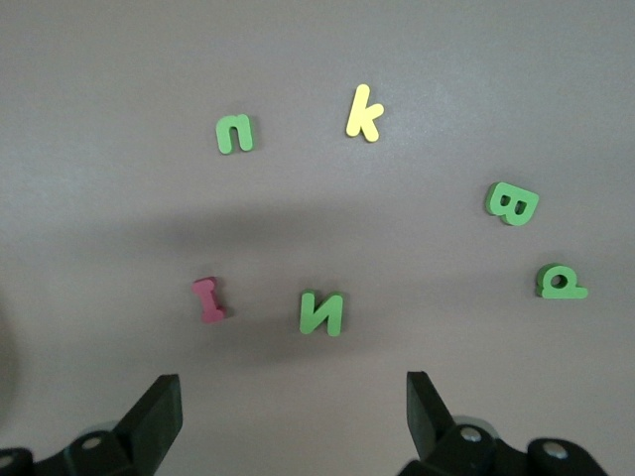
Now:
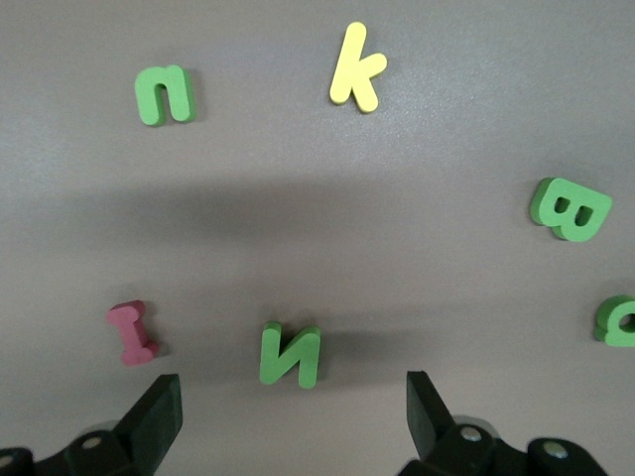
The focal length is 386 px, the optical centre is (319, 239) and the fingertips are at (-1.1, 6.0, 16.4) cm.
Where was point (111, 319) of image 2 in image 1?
[194, 290]
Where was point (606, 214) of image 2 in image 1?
[536, 206]
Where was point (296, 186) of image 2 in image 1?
[323, 194]
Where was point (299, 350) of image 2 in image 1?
[327, 308]
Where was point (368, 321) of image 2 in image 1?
[376, 287]
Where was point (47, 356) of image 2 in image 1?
[145, 319]
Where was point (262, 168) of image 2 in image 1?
[300, 181]
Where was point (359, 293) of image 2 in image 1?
[369, 266]
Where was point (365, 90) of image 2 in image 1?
[370, 127]
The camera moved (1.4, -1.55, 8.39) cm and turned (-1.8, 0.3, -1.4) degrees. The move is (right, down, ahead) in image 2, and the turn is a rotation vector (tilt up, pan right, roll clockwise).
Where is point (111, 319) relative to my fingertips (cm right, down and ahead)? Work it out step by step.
In image 1: (194, 290)
Lens distortion: small
Corrected for the turn = (194, 290) rotated by (1.8, -0.3, 1.4) degrees = (191, 275)
Parallax in x = 191 − 111 = 80 px
Pixels from centre = 191 − 319 = -128 px
Depth = (focal length × move right − pixels from centre × move ahead) ÷ parallax = (386 × 1.4 − (-128) × 8.39) ÷ 80 = (540.4 − (-1073.92)) ÷ 80 = 1614.32 ÷ 80 = 20.2 cm
Right of the camera = (x − centre x) × depth ÷ focal length = (111 − 319) × 20.2 ÷ 386 = -10.9 cm
Down from the camera = (y − centre y) × depth ÷ focal length = (319 − 239) × 20.2 ÷ 386 = 4.2 cm
Offset = (right, down, depth) − fingertips = (-10.9, 4.2, 20.2) − (-1.1, 6.0, 16.4) = (-9.8, -1.8, 3.8) cm
Between the fingers? no
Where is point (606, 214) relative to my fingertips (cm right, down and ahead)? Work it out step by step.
In image 1: (536, 206)
Lens distortion: small
Corrected for the turn = (536, 206) rotated by (1.8, -0.3, 1.4) degrees = (535, 199)
Parallax in x = 535 − 606 = -71 px
Pixels from centre = 535 − 319 = 216 px
Depth = (focal length × move right − pixels from centre × move ahead) ÷ parallax = (386 × 1.4 − 216 × 8.39) ÷ (-71) = (540.4 − 1812.24) ÷ (-71) = -1271.84 ÷ (-71) = 17.9 cm
Right of the camera ≈ 13.5 cm
Down from the camera ≈ -1.2 cm
Offset = (right, down, depth) − fingertips = (13.5, -1.2, 17.9) − (-1.1, 6.0, 16.4) = (14.6, -7.2, 1.5) cm
Between the fingers? no
